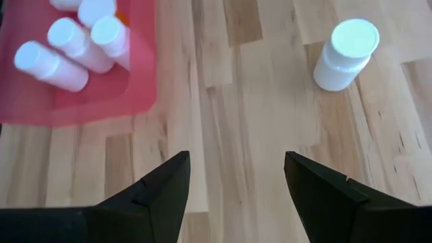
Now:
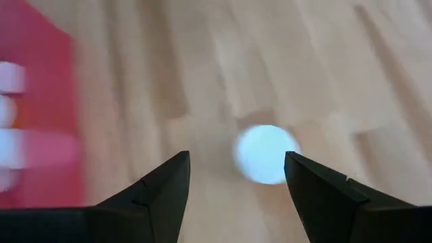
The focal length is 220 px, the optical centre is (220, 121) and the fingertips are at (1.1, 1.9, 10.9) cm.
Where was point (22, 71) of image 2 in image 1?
out of view
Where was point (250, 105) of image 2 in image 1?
[316, 36]
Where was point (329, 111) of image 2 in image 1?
[385, 46]
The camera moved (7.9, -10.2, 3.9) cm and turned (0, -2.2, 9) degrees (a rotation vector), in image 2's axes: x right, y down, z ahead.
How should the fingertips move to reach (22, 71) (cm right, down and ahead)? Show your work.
In image 1: out of view, so can't triangulate
Depth ≈ 22.1 cm
Right of the camera ≈ -20.2 cm
Down from the camera ≈ -5.1 cm
Offset = (right, down, depth) − fingertips = (-20.2, -5.1, 22.1) − (1.1, 1.9, 10.9) = (-21.3, -7.0, 11.2) cm
Between the fingers? no
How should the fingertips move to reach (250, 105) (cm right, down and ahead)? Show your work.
In image 1: (316, 36)
Lens distortion: small
With the camera's turn undone = (316, 36) rotated by (0, 2.2, -9) degrees = (311, 20)
Parallax in y = 20 − 105 = -85 px
Pixels from centre = 20 − 121 = -101 px
Depth = (focal length × move down − pixels from centre × move ahead) / parallax = (220 × (-10.2) − (-101) × 3.9) / (-85) = (-2244 − (-393.9)) / (-85) = -1850.1 / (-85) = 21.8 cm
Right of the camera = (x − centre x) × depth / focal length = (250 − 220) × 21.8 / 220 = 3.0 cm
Down from the camera = (y − centre y) × depth / focal length = (105 − 121) × 21.8 / 220 = -1.6 cm
Offset = (right, down, depth) − fingertips = (3.0, -1.6, 21.8) − (1.1, 1.9, 10.9) = (1.9, -3.5, 10.9) cm
Between the fingers? no
